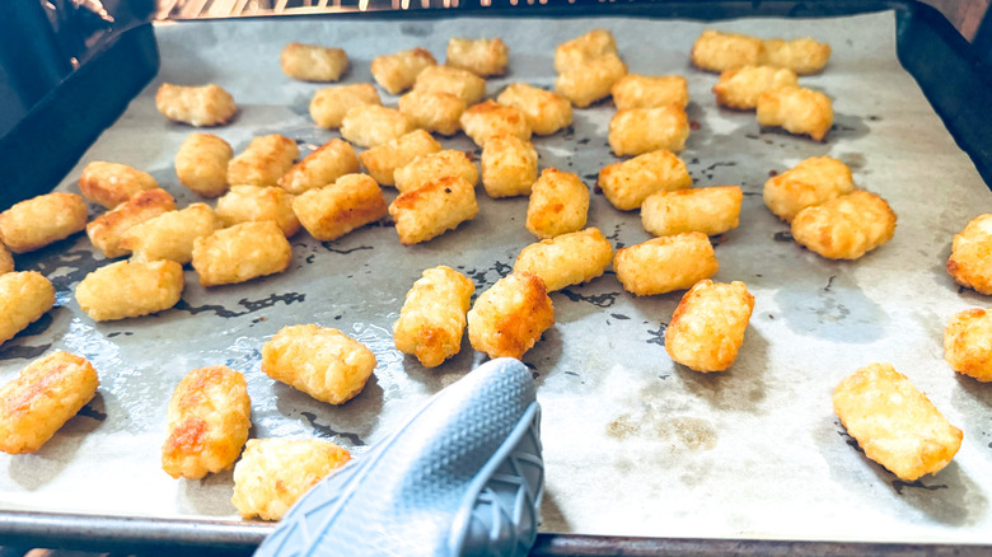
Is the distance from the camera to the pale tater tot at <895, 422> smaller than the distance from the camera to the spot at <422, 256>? Yes.
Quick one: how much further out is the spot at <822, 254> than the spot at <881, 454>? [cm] 6.0
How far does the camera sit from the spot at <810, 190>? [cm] 26.8
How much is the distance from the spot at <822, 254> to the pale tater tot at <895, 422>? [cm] 6.9
